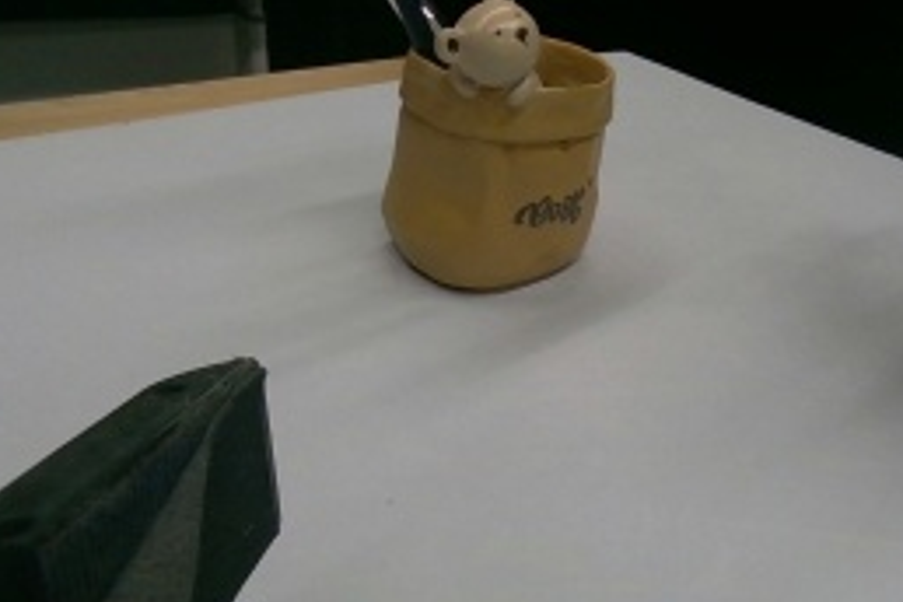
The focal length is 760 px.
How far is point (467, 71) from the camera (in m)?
0.238
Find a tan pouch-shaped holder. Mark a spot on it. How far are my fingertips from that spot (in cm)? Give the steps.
Where the fingertips would meet: at (629, 404), depth: about 11.4 cm
Tan pouch-shaped holder: at (495, 173), depth: about 26.2 cm
Forward = object depth - fingertip depth = 26.2 - 11.4 = 14.8 cm
Right of the fingertips: about -3.4 cm
Down from the fingertips: about -7.0 cm
Total distance = sqrt(forward^2 + right^2 + down^2) = sqrt(14.8^2 + (-3.4)^2 + (-7.0)^2) = 16.7 cm
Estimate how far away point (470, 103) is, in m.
0.250
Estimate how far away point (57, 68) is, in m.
1.433
